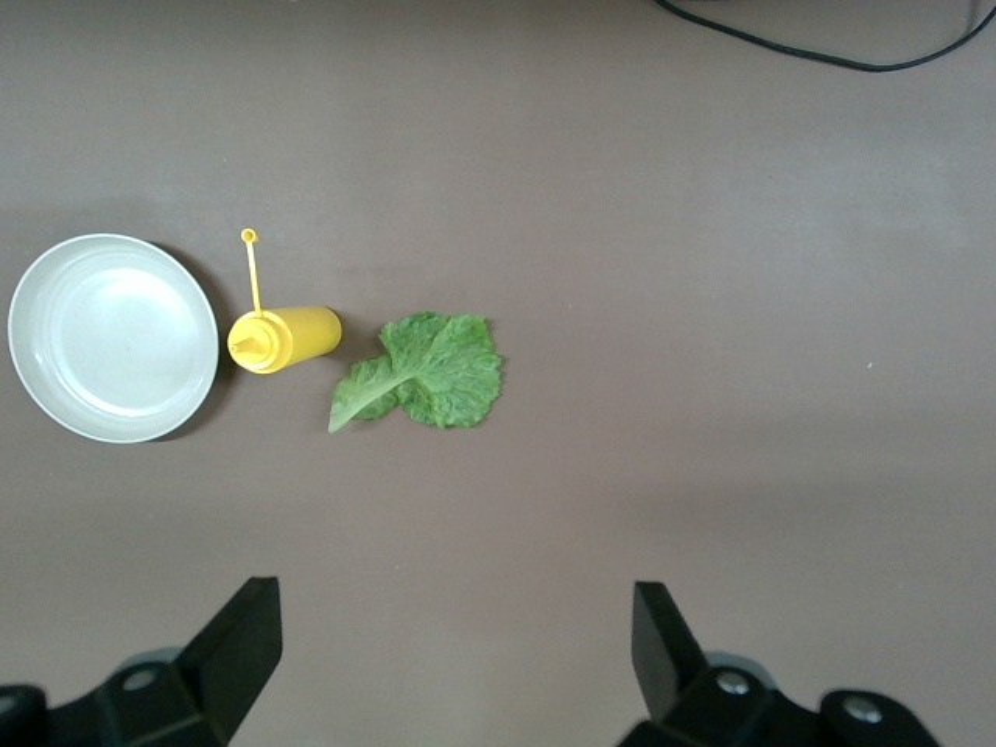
(1) Moving from the green lettuce leaf to the yellow squeeze bottle at column 271, row 341, does the horizontal pixel coordinate increase? Return JSON.
Solution: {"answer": "no"}
(2) If the robot shifts sideways to the camera's right, does it go toward or away from the yellow squeeze bottle at column 271, row 341? Return JSON.
Solution: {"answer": "away from"}
(3) Nudging the green lettuce leaf sideways with fingers on its right side in the camera's view: away from the gripper or toward the gripper? Return JSON.
Solution: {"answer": "away from the gripper"}
